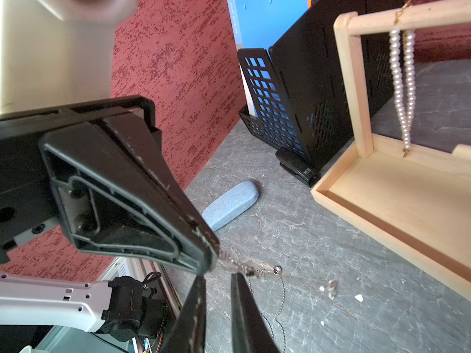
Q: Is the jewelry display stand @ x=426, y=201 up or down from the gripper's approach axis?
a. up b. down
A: b.
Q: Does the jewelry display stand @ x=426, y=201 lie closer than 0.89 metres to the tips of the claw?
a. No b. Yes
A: b.
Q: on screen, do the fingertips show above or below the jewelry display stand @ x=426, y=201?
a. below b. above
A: a.
